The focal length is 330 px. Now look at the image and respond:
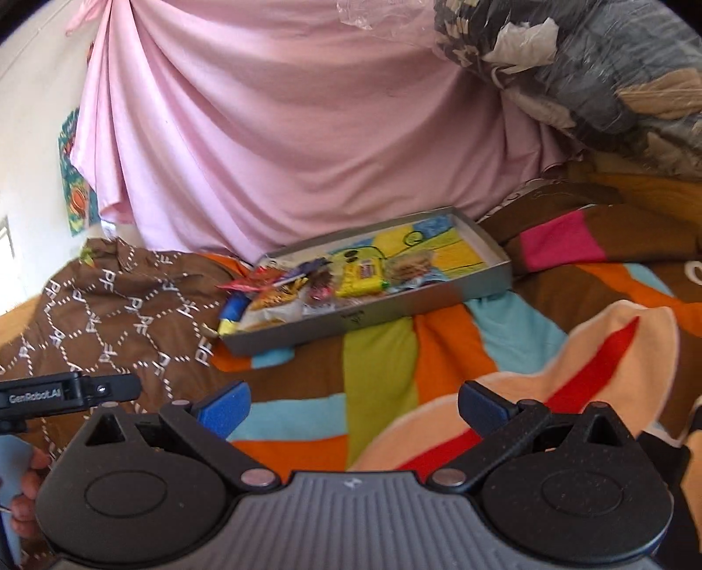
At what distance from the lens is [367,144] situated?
0.515 meters

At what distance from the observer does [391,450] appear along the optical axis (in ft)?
0.781

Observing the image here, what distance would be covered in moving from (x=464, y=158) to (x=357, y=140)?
0.191 m

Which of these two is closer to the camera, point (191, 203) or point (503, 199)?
point (503, 199)

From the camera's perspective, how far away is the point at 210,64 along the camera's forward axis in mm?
471

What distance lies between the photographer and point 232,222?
548 millimetres

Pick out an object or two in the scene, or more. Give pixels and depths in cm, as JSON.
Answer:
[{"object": "snacks", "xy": [324, 285], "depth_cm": 39.5}]

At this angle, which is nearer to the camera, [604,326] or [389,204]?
[604,326]

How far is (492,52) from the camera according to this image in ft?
0.978

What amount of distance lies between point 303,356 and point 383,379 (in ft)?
0.337

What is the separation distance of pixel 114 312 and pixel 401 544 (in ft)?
1.682

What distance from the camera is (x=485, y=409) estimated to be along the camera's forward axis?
0.100 metres

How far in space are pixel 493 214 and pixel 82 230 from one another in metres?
0.997

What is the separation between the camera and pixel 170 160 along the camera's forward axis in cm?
50.9

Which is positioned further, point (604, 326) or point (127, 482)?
point (604, 326)

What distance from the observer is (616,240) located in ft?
0.860

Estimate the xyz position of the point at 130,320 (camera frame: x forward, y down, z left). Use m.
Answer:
(0.376, 0.024, 0.314)

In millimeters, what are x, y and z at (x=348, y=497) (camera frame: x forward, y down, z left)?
(51, 35, 1)
